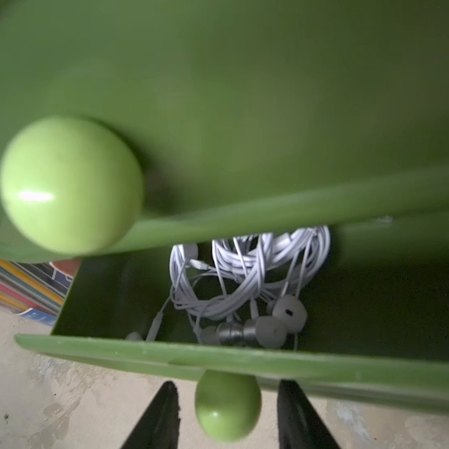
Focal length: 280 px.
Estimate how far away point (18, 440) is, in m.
0.289
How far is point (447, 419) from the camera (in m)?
0.154
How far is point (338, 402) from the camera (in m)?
0.181
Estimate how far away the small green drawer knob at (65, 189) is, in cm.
4.7
